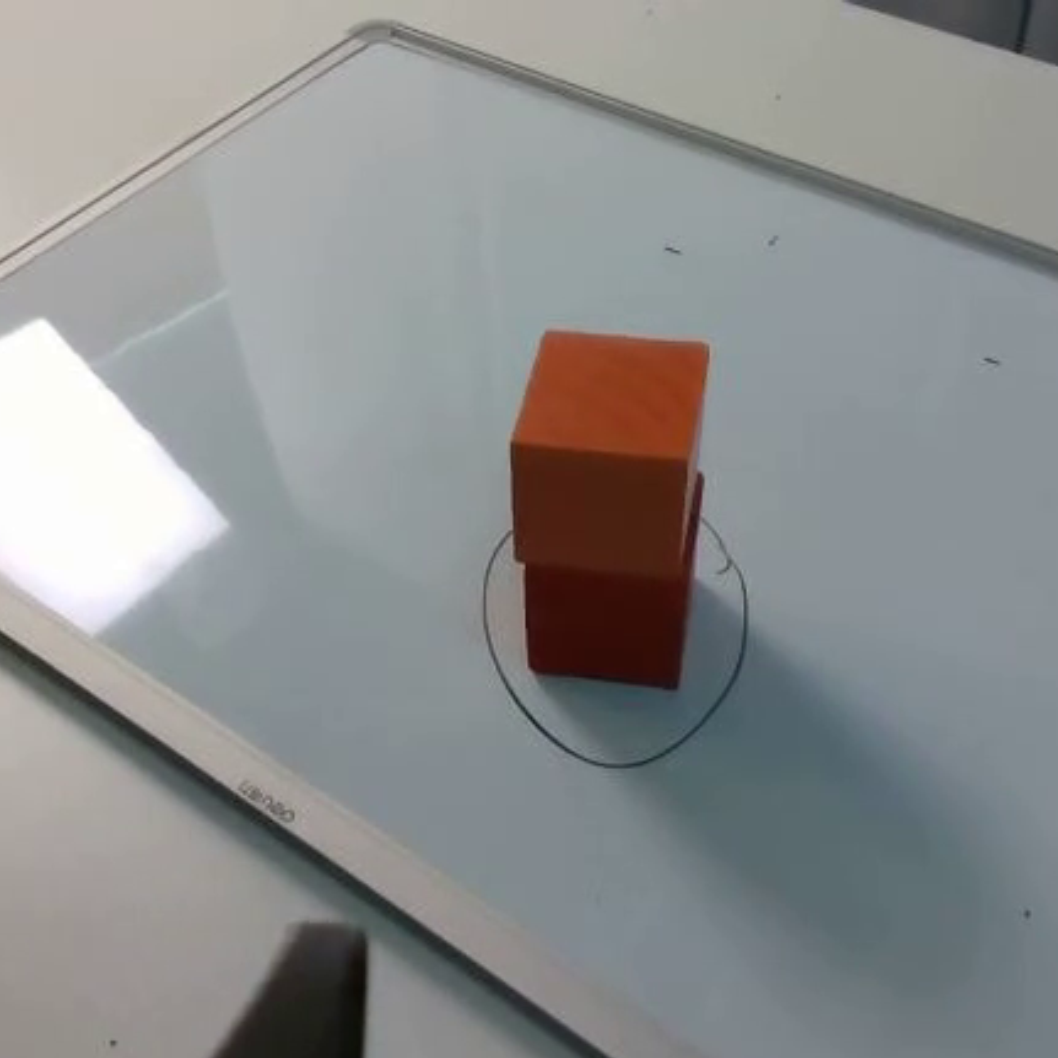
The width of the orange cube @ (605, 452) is 5.0 cm.
